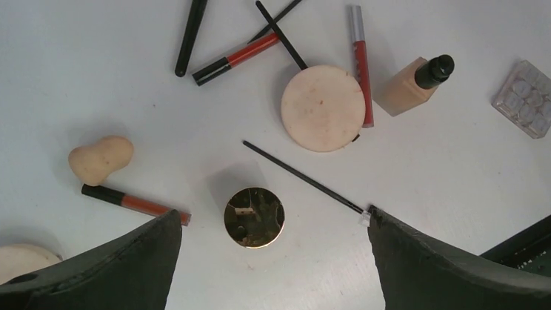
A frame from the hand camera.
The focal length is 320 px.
### If the arm jogs its gripper a bit to the right in the camera image, does that move it away from or toward the red lip tube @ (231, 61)?
away from

### Tapping the small beige bottle @ (410, 88) on its right side as the camera sees it: will that move the small beige bottle @ (410, 88) away from the round compact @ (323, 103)?
no

